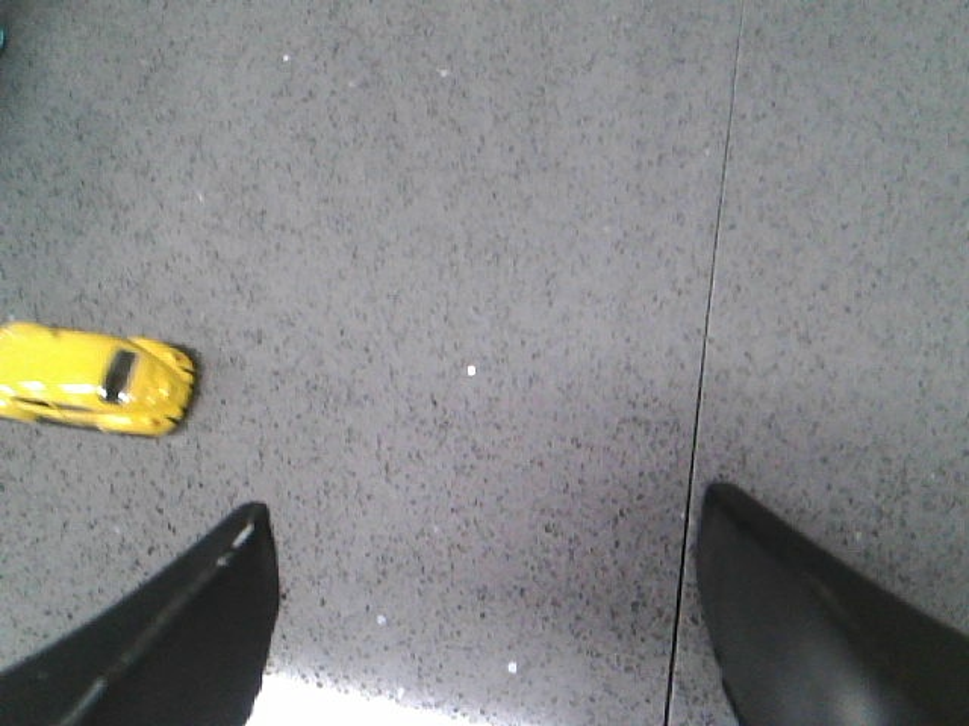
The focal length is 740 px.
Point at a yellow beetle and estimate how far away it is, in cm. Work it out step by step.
Pixel: (62, 377)
Edges: (88, 425), (99, 335)
Size in the image = sqrt((99 - 88)**2 + (425 - 335)**2) = 91 px
True size ~ 4.2 cm
Distance from the camera = focal length * true size / size in the image = 740 * 4.2 / 91 = 34.2 cm
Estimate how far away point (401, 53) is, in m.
0.426
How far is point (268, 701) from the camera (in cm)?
31.5
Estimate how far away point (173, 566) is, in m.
0.091
